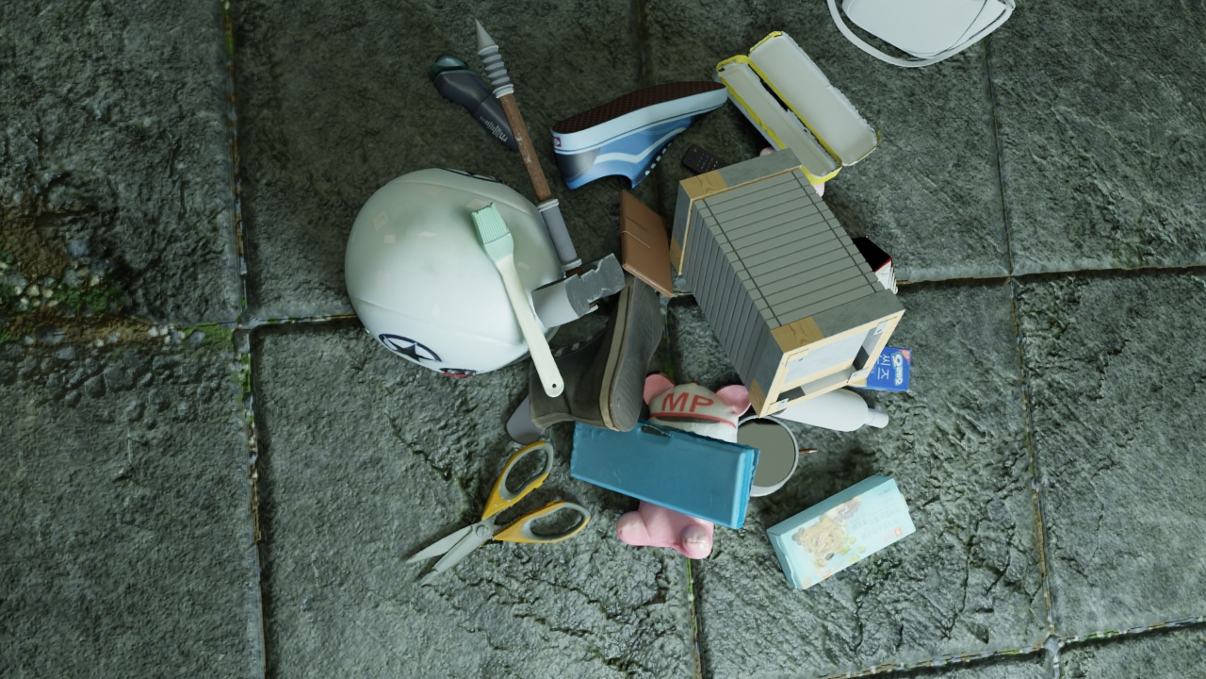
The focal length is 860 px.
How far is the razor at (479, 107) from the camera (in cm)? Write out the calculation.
Edges: (428, 73), (516, 143)
Physical span across the line of sight ~ 13.6 cm
Span in the image = sqrt((516 - 428)**2 + (143 - 73)**2) = 112 px
Depth = focal length * physical span / span in the image = 860 * 13.6 / 112 = 104.4 cm
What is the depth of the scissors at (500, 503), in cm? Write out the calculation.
Edges: (419, 582), (562, 500)
Physical span across the line of sight ~ 19.6 cm
Span in the image = sqrt((562 - 419)**2 + (582 - 500)**2) = 165 px
Depth = focal length * physical span / span in the image = 860 * 19.6 / 165 = 102.2 cm
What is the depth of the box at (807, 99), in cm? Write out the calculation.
Edges: (751, 48), (856, 164)
Physical span across the line of sight ~ 19.9 cm
Span in the image = sqrt((856 - 751)**2 + (164 - 48)**2) = 156 px
Depth = focal length * physical span / span in the image = 860 * 19.9 / 156 = 109.7 cm
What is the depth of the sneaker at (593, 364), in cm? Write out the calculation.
Edges: (660, 297), (536, 425)
Physical span across the line of sight ~ 21.0 cm
Span in the image = sqrt((660 - 536)**2 + (425 - 297)**2) = 178 px
Depth = focal length * physical span / span in the image = 860 * 21.0 / 178 = 101.5 cm
